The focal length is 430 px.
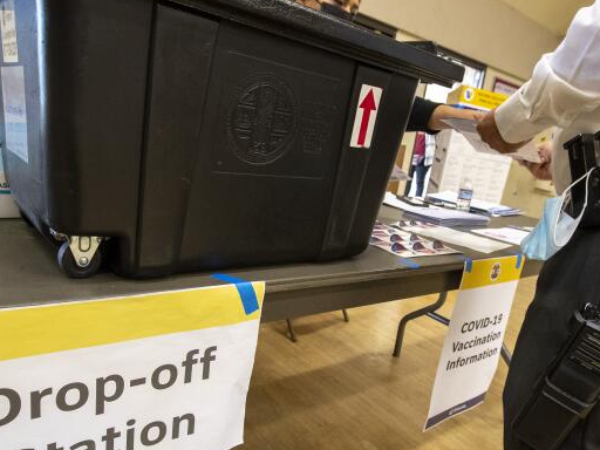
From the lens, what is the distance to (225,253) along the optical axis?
0.59 meters

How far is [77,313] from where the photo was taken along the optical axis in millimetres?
436

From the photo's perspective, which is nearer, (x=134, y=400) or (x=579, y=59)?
(x=134, y=400)

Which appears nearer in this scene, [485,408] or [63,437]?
[63,437]

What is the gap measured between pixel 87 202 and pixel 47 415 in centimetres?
23

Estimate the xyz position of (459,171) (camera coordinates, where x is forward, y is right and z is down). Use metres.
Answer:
(2.18, 0.79, -0.26)

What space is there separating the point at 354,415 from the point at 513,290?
2.39 feet

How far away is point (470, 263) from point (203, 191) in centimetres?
60

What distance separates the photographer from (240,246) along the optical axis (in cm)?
60

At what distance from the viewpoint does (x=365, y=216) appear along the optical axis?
2.39 ft

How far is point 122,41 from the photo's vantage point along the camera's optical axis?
436 millimetres

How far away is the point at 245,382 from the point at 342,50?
0.47m

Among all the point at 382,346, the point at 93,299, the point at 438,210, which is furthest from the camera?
the point at 382,346

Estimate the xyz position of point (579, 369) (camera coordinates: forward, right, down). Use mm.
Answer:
(620, 404, 210)

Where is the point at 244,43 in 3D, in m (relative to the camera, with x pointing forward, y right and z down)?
(0.51, -0.06, -0.21)

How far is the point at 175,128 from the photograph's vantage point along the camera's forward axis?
0.49m

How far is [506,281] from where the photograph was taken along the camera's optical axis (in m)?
1.03

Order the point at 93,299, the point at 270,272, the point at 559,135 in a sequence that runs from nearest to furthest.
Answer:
the point at 93,299
the point at 270,272
the point at 559,135

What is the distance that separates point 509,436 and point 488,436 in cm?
89

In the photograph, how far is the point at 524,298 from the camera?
10.5ft

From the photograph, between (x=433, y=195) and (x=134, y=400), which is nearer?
(x=134, y=400)

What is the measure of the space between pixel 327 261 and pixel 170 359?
0.30 meters

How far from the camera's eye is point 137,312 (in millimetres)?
474
